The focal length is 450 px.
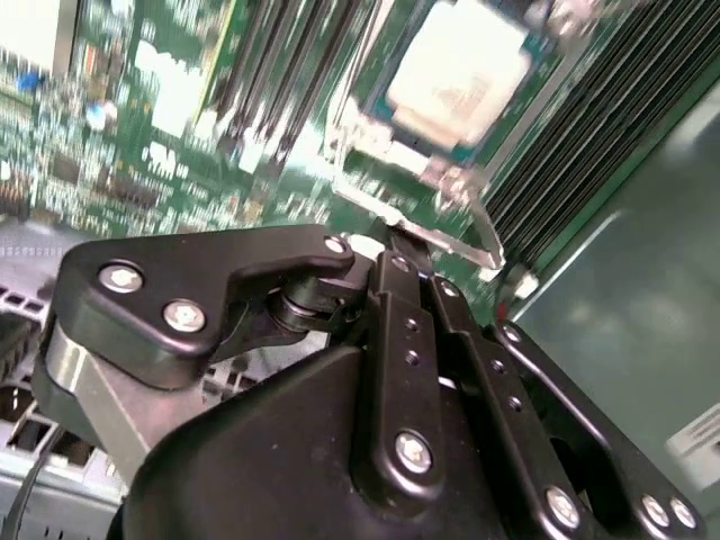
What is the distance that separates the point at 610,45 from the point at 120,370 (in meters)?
0.190

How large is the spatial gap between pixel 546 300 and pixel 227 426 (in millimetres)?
189

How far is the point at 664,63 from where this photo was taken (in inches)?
6.57

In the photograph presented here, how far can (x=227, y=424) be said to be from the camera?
61mm

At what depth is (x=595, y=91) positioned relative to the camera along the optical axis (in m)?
0.173

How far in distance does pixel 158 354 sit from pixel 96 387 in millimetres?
13

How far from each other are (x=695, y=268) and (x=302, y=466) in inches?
6.14

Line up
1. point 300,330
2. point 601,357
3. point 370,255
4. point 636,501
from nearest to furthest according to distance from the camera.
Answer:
point 636,501 < point 300,330 < point 370,255 < point 601,357

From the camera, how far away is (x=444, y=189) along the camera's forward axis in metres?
0.194

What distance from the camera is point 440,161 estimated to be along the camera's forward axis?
186mm

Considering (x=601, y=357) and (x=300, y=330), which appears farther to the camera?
(x=601, y=357)

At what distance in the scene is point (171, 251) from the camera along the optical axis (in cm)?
8.4

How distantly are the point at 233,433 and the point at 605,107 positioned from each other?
18.5 centimetres

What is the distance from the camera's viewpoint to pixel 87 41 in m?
0.169

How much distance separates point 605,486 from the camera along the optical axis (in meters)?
0.088

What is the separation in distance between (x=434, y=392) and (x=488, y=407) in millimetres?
12

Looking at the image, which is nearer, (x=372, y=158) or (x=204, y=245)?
(x=204, y=245)

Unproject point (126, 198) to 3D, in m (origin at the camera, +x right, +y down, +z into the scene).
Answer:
(-0.107, -0.032, 0.204)

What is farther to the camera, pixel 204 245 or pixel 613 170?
pixel 613 170

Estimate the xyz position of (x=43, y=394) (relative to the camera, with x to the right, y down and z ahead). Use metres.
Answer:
(-0.057, 0.023, 0.079)

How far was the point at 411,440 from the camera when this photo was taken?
0.066m

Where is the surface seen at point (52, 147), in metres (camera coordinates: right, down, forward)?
(-0.134, -0.052, 0.193)

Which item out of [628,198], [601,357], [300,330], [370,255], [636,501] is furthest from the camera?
[628,198]
